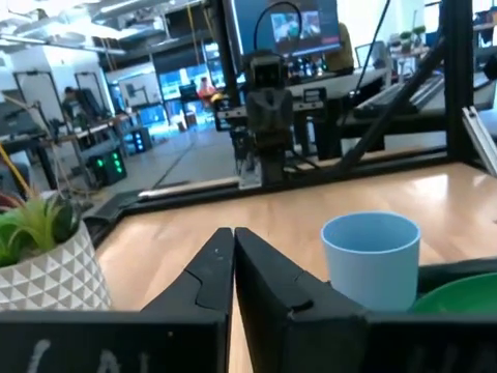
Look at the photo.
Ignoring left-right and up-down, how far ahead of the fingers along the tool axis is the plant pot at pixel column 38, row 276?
Around 0.196 meters.
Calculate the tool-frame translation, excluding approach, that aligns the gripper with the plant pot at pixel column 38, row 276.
0.179 meters left, 0.146 meters down.
